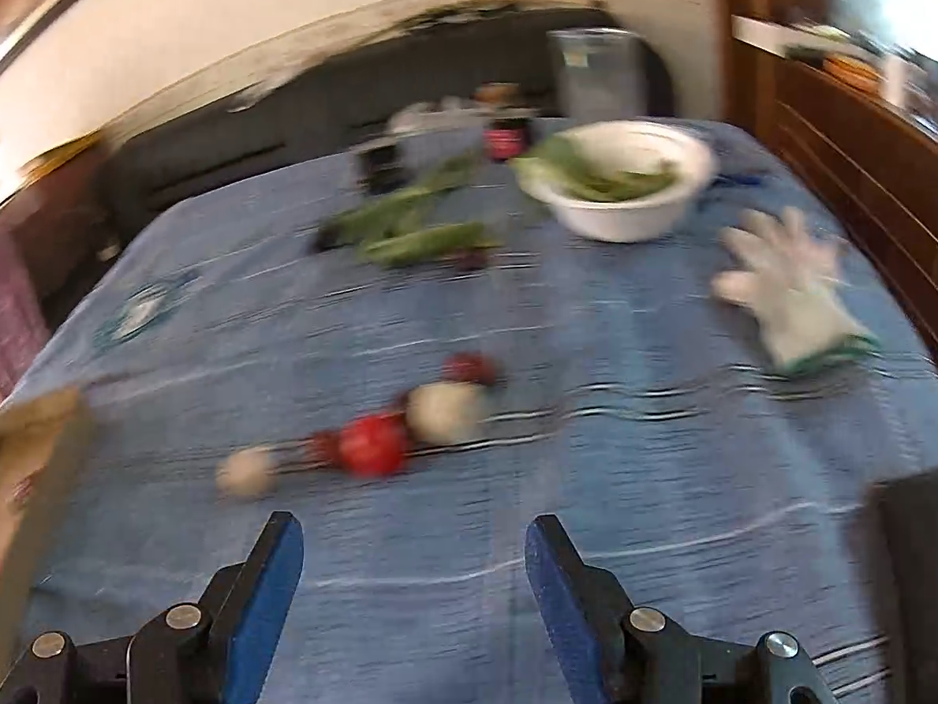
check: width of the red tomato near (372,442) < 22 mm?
No
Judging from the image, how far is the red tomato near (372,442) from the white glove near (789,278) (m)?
0.272 m
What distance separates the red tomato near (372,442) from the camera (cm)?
23.6 cm
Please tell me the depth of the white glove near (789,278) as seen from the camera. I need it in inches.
9.0 in
